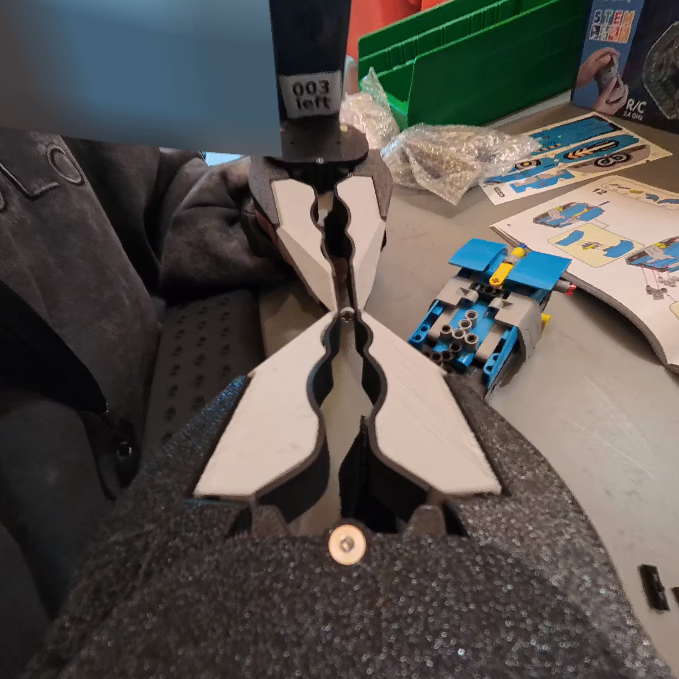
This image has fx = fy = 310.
### Less than 20cm between the lens and point (652, 24)?
No.

### Who's farther from the camera here, point (500, 9) or point (515, 511)?
Point (500, 9).

### Point (666, 218) closer than 36cm to the lens?
Yes.

### What distance is point (37, 555) from the camera at (centimetres)? No need to be exact.
15cm.

### If I'm looking through this camera, how far away is point (669, 199) (centimetres)? No need to be exact.
25cm.

### Camera-to-point (584, 392) range (centimetres)? No need to be exact.
19cm.

